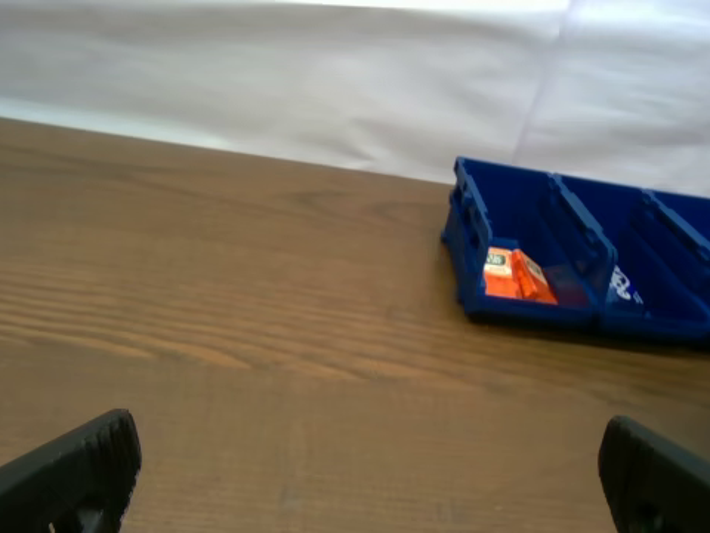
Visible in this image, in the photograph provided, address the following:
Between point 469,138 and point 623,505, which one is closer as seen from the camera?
point 623,505

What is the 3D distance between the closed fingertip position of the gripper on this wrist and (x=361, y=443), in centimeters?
19.6

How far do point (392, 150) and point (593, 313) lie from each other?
31.8cm

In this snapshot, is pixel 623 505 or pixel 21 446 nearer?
pixel 623 505

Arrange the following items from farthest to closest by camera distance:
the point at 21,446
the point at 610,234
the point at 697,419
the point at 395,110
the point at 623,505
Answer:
1. the point at 395,110
2. the point at 610,234
3. the point at 697,419
4. the point at 21,446
5. the point at 623,505

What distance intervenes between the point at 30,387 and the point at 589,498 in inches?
12.98

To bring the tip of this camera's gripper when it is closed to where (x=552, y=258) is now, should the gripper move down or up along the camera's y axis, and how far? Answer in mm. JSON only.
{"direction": "up", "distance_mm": 43}

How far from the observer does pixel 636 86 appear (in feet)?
1.78

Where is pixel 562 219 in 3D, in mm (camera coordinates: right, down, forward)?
(186, -42, 425)

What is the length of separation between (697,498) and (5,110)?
72.1 centimetres

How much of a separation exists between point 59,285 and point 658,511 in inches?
15.15

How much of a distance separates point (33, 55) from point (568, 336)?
2.070 ft

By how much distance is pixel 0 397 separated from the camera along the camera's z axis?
268mm

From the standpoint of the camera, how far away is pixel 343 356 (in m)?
0.34

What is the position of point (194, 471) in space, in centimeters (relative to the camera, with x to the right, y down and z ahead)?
(-8.4, 10.8, 25.1)

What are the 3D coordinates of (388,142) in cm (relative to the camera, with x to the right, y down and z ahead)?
(4.1, -15.1, 58.5)

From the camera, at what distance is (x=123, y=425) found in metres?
0.10

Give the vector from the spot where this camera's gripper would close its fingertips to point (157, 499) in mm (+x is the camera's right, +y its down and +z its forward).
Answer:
(-99, 79, 139)

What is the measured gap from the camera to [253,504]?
0.792ft

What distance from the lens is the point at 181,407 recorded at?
28.2 cm

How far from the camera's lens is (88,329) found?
32.0 centimetres

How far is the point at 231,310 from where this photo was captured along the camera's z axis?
1.174 ft

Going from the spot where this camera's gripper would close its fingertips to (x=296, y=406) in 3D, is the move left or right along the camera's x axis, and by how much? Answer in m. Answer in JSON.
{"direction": "left", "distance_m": 0.037}

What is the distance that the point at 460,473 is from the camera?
274mm

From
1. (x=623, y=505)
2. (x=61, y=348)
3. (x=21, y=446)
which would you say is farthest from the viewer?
(x=61, y=348)

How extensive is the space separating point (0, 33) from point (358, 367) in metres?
0.55

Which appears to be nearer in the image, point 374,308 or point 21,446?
point 21,446
